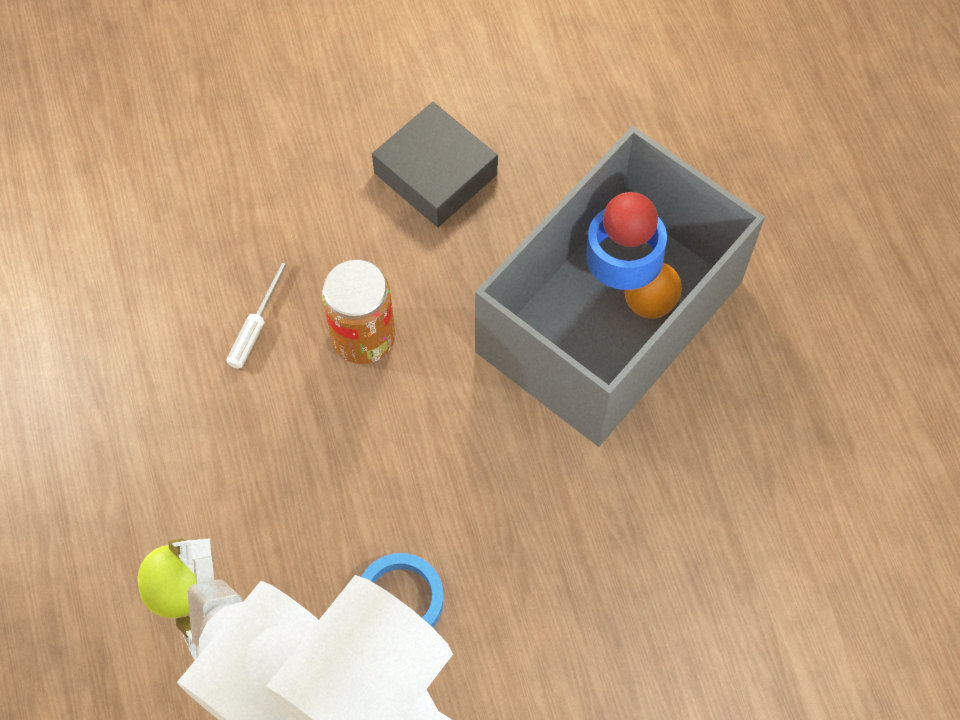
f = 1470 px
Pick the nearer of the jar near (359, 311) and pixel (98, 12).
the jar near (359, 311)
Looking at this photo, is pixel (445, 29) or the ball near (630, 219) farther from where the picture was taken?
pixel (445, 29)
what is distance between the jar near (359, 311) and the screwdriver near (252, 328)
0.19 metres
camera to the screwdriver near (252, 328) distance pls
1.86 metres
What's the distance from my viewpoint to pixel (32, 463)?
1.81 metres
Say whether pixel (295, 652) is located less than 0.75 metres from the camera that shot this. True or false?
false
